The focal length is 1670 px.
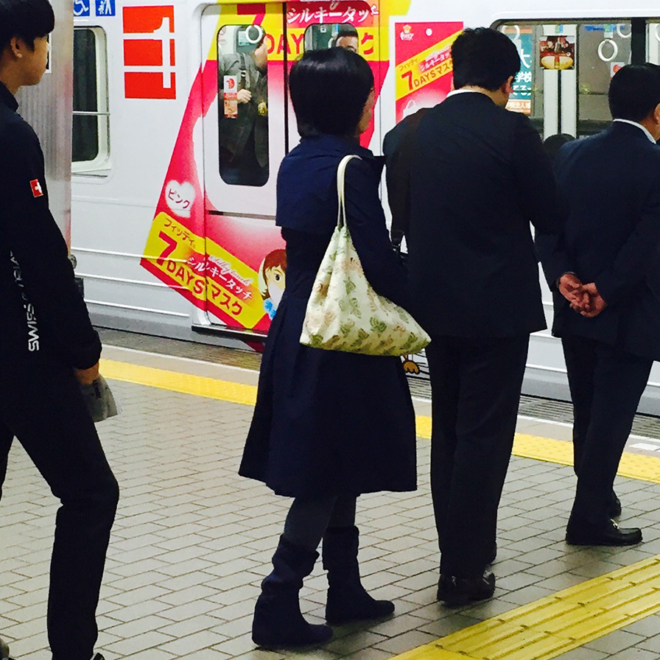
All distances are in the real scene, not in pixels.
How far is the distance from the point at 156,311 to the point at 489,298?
562 centimetres

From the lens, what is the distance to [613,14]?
26.7ft

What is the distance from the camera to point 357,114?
4.83 metres

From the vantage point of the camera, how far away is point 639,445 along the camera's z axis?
777 centimetres

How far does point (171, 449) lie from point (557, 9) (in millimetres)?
2944

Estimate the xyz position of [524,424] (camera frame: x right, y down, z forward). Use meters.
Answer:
(0.92, 0.44, 8.10)

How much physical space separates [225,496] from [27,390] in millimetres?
2760

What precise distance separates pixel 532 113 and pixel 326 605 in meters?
4.00

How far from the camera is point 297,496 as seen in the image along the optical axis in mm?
4805

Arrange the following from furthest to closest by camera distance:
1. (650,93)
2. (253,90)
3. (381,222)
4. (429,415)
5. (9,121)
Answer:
(253,90), (429,415), (650,93), (381,222), (9,121)

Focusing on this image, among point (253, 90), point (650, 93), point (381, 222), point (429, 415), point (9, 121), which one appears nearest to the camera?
point (9, 121)

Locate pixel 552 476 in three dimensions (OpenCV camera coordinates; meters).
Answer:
(0.93, 0.61, 7.18)

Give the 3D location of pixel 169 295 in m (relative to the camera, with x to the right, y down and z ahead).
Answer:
(-1.00, -0.21, 10.40)

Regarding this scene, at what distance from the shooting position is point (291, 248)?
15.9 ft

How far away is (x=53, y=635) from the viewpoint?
13.9 ft

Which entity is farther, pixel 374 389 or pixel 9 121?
pixel 374 389

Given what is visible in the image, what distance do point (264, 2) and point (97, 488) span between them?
5.90 metres

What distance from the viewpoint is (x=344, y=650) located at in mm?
4965

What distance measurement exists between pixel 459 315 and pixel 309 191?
2.29ft

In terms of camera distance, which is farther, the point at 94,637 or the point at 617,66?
the point at 617,66

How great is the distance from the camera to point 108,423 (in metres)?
7.97

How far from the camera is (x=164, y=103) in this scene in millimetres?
10223

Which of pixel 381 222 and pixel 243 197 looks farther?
pixel 243 197
